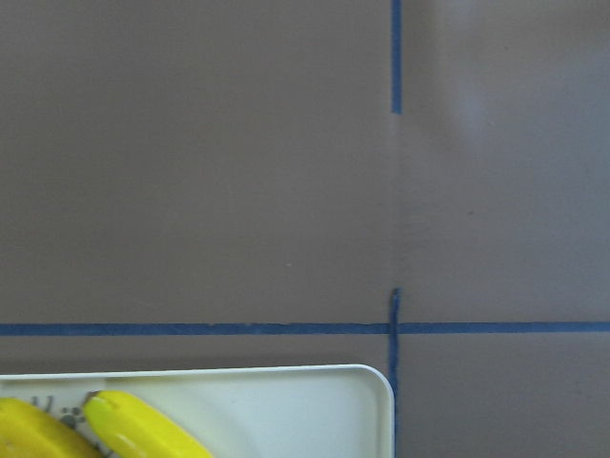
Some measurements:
Could you check if the point at column 536, row 133 is closer to the camera than 67 cm? Write 1 for yes and 0 for no.
1
Measure the point at column 587, row 353 to the point at column 536, row 133, straight line. In cm, please. Digits only.
22.8
What's the distance to the point at column 465, row 190 from the camera position in cm? Digits only.
43.8
How far away does the point at column 474, row 250 sit from the point where this was shot in cm? Digits only.
43.3
I'd like to know the distance between the point at column 465, row 190 and the point at column 474, row 250. In cm, please. Digits only.
6.0
Depth to the point at column 313, row 240, please. In cm, please. Digits only.
40.9
Check whether the distance from the camera to the point at column 587, row 353 is below 20 cm. Write 1 for yes and 0 for no.
0
